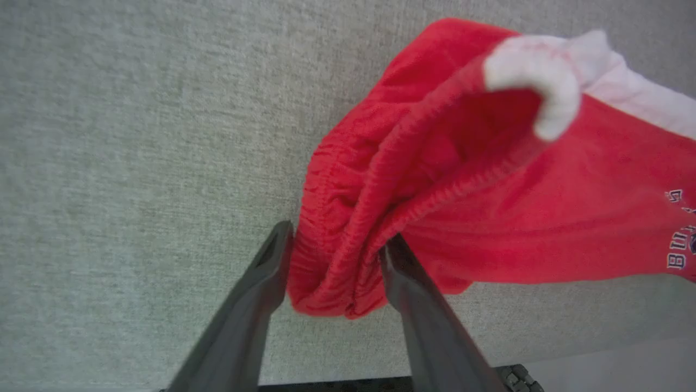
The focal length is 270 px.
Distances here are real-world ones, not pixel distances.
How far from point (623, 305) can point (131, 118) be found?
0.357 m

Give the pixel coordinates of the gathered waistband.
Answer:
(402, 147)

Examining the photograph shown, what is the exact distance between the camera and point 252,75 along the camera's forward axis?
104 mm

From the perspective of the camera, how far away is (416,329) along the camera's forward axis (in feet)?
0.230

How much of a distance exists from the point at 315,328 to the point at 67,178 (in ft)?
0.395

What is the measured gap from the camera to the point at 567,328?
0.644 feet

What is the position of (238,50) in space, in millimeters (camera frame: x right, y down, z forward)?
(-42, -61, 101)

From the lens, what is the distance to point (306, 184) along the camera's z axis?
108mm

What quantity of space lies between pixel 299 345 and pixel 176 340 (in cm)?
5.6

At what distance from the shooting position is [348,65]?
113 mm

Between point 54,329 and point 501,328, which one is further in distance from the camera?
point 501,328

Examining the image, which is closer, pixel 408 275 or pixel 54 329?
pixel 408 275

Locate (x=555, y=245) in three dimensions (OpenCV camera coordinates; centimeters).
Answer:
(12.2, 2.2, 15.3)

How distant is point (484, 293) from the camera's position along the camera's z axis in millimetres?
162

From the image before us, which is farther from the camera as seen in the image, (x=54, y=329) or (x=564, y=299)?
(x=564, y=299)

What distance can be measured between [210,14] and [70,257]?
4.21 inches

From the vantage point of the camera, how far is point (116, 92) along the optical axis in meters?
0.093

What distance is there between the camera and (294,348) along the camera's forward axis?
0.444ft
